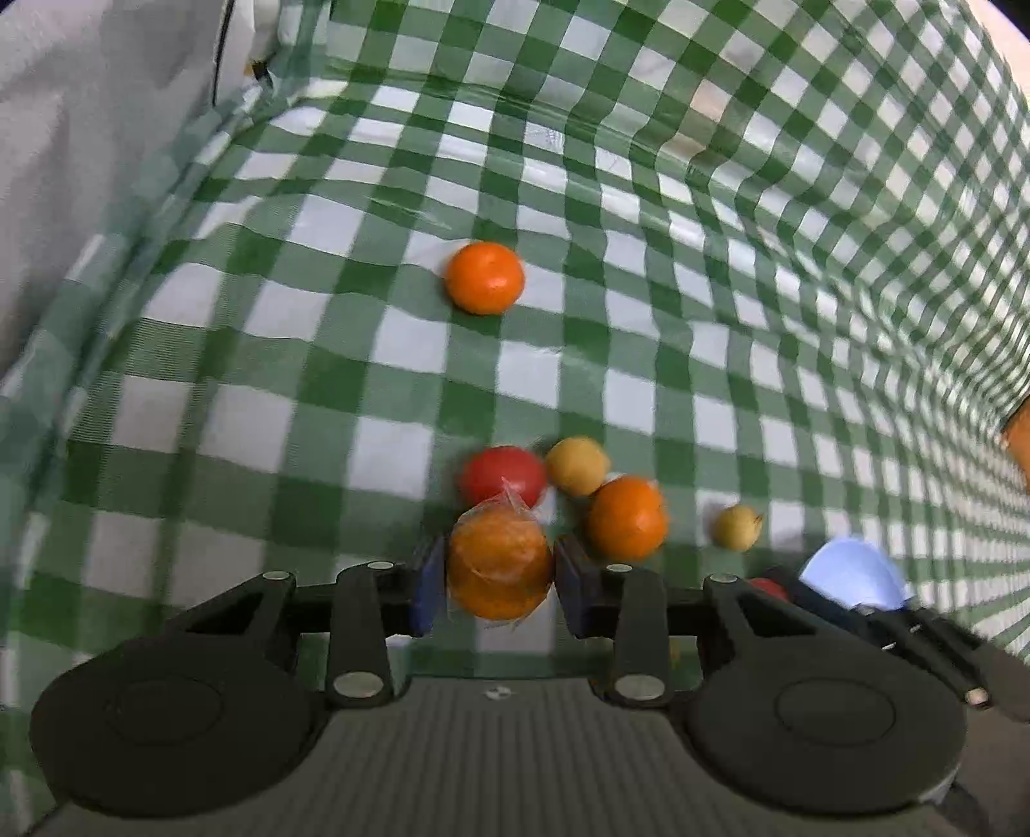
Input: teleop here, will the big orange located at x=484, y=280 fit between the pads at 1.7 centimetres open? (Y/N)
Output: N
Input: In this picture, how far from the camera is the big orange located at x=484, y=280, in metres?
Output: Maybe 0.226 metres.
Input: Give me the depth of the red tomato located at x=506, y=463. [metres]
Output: I'd say 0.192 metres.
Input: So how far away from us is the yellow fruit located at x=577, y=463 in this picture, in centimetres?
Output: Approximately 21.0 centimetres.
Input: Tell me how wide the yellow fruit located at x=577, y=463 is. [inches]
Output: Best guess: 1.1 inches.
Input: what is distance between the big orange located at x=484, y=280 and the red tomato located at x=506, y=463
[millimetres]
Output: ~93 millimetres
